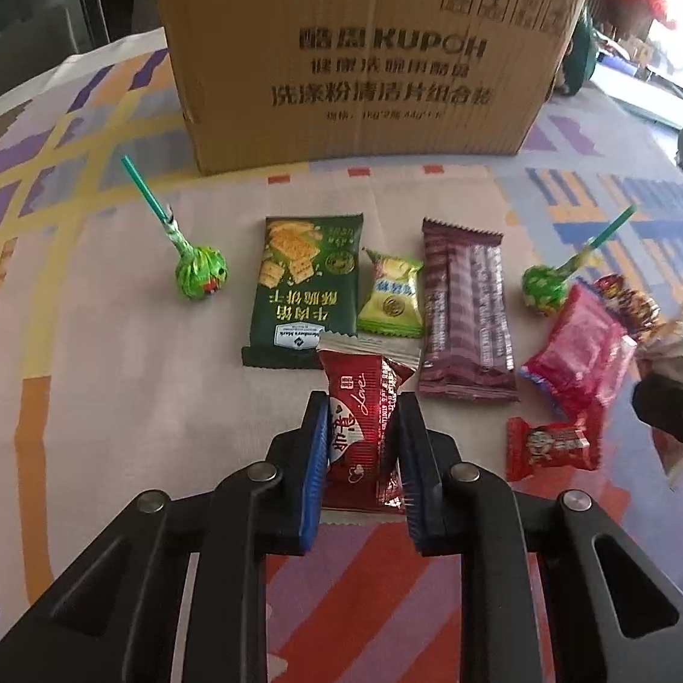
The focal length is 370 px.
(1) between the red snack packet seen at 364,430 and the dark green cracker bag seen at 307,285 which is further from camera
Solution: The dark green cracker bag.
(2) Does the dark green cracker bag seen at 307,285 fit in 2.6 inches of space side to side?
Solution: Yes.
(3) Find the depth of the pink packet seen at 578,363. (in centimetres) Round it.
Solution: 15 centimetres.
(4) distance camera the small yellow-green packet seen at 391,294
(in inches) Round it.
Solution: 7 inches.
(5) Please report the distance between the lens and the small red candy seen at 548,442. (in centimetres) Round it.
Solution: 13 centimetres.
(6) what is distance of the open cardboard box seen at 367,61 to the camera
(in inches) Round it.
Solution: 7 inches.
